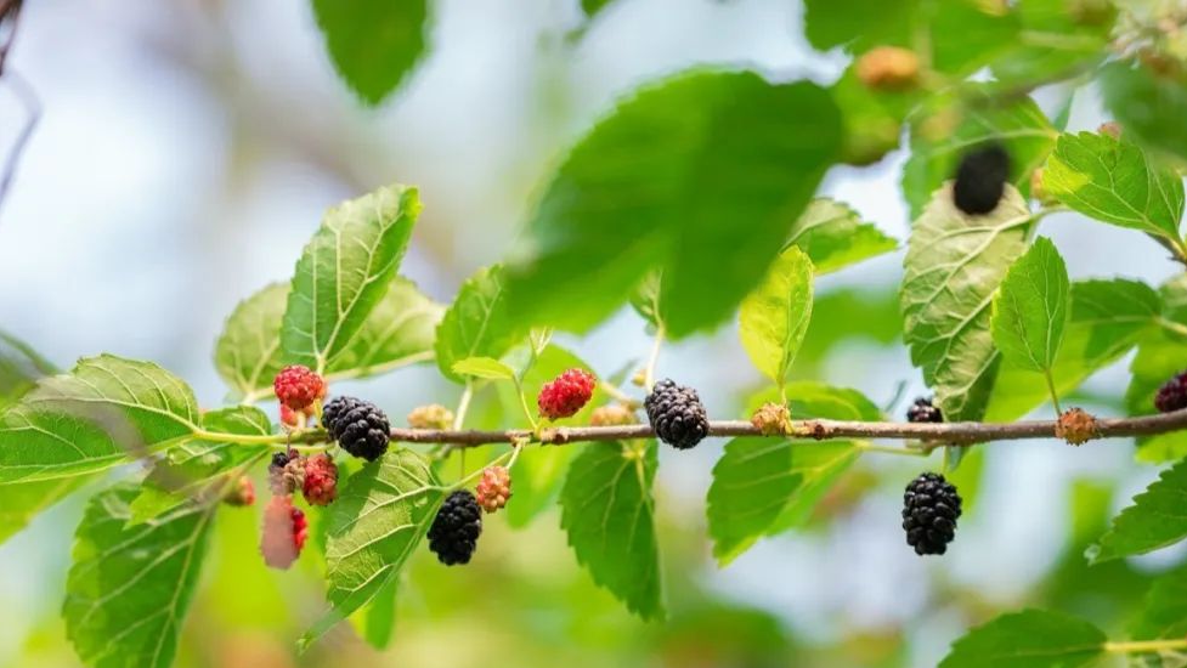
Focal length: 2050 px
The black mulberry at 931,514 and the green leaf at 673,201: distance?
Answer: The black mulberry at 931,514 and the green leaf at 673,201 sit about 16.5 centimeters from each other.
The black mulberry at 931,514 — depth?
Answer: The picture puts the black mulberry at 931,514 at a depth of 46.7 centimeters.
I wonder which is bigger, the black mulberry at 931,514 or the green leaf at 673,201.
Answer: In the comparison of the black mulberry at 931,514 and the green leaf at 673,201, the larger is the green leaf.
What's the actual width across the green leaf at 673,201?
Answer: Width-wise, the green leaf at 673,201 comes in at 3.6 centimeters.
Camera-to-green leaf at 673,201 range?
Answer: The picture puts the green leaf at 673,201 at a depth of 32.3 centimeters.
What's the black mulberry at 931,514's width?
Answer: The black mulberry at 931,514 is roughly 1.3 centimeters across.
